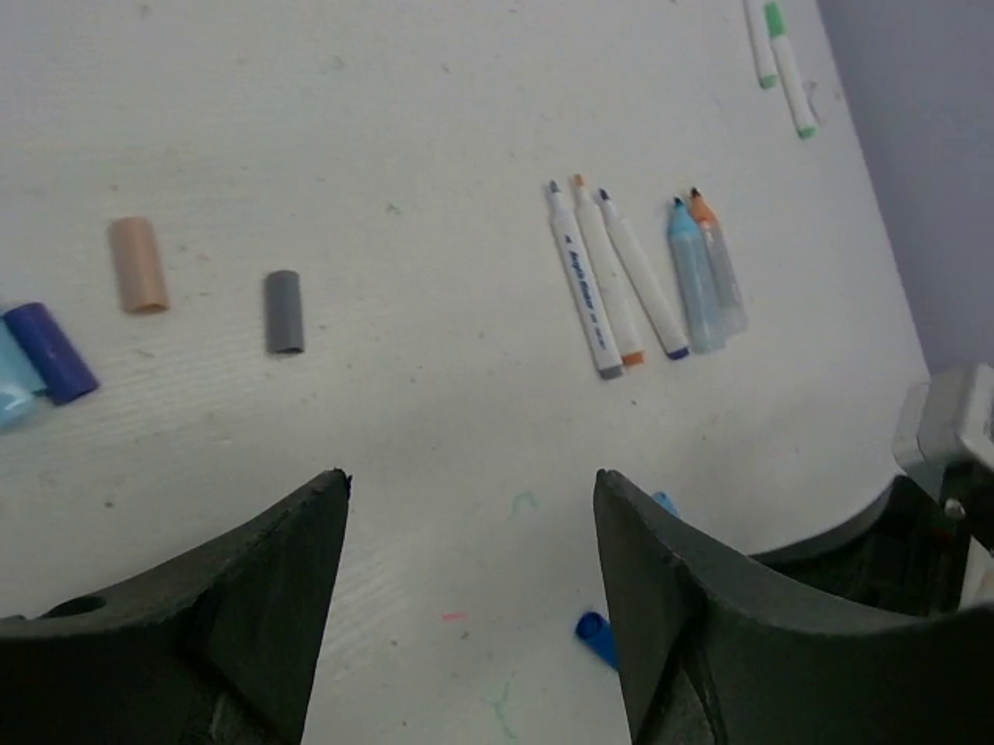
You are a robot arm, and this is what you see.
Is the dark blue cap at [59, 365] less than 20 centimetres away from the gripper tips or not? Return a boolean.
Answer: true
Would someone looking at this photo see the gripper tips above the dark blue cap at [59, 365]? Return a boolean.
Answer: false
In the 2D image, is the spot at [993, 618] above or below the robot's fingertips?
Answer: below
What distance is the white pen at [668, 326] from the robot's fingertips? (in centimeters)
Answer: around 24.5 centimetres
